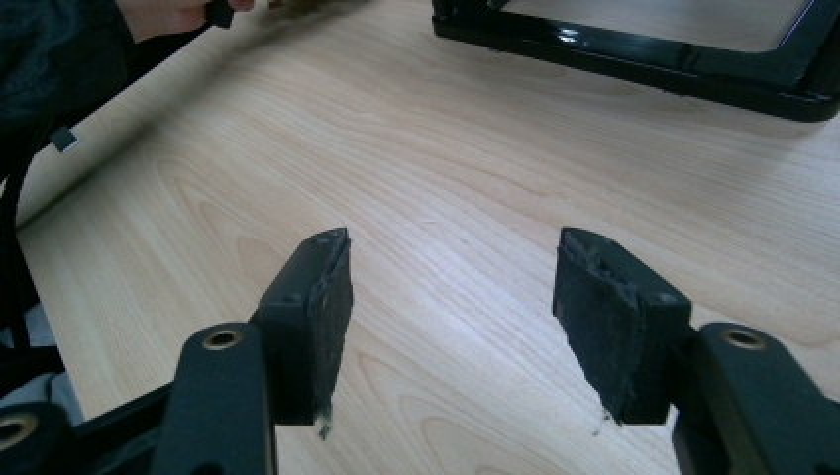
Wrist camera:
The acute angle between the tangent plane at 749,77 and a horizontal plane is 5°.
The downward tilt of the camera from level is 52°.
